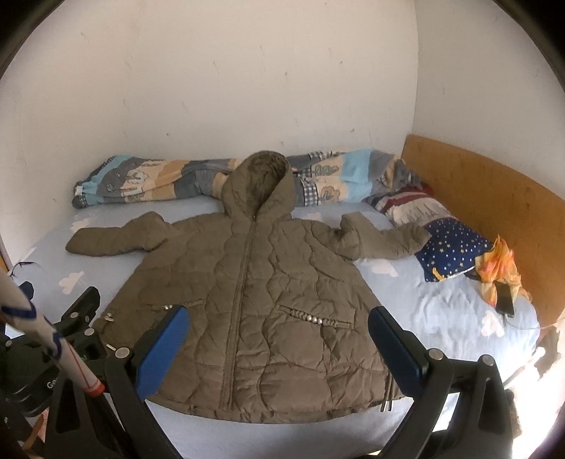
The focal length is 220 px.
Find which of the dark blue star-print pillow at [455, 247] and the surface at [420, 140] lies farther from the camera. surface at [420, 140]
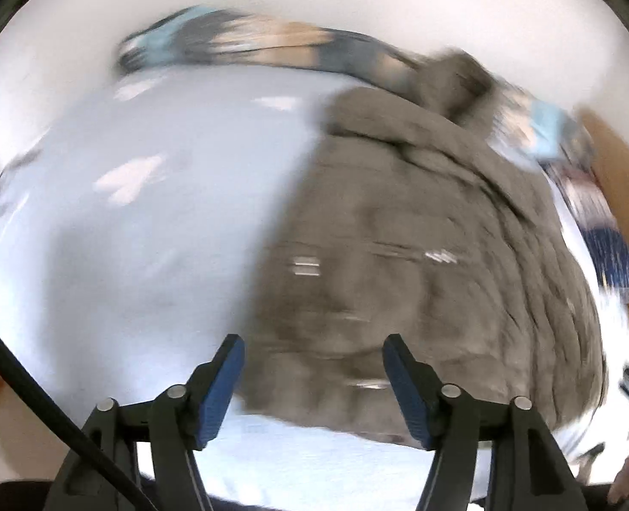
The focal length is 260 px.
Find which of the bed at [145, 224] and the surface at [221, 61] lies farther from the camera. surface at [221, 61]
